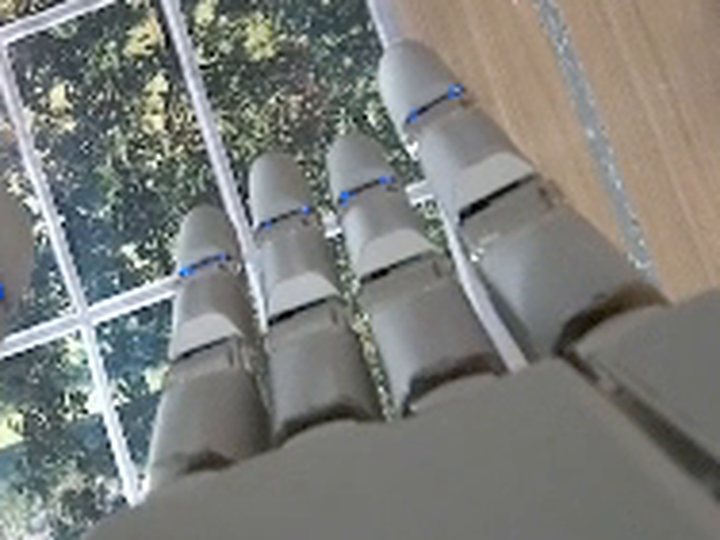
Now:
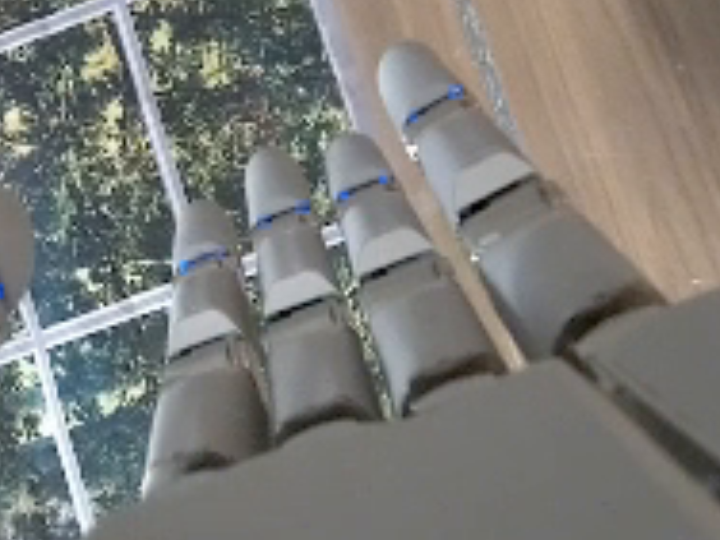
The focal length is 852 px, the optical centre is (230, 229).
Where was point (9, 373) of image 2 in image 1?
[55, 350]
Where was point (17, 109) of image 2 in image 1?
[62, 85]
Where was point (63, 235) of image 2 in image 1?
[109, 211]
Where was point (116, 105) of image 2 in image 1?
[162, 79]
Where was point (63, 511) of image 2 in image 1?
[111, 487]
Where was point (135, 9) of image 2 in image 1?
out of view
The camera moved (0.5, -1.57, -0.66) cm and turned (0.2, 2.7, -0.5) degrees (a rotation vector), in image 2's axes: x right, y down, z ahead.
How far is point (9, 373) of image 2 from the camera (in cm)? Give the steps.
In image 1: (55, 350)
Lens distortion: small, but non-square pixels can throw off triangulation
Depth ≈ 62.6 cm
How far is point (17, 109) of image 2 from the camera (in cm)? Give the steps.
In image 1: (62, 85)
Lens distortion: small, but non-square pixels can throw off triangulation
Depth ≈ 63.2 cm
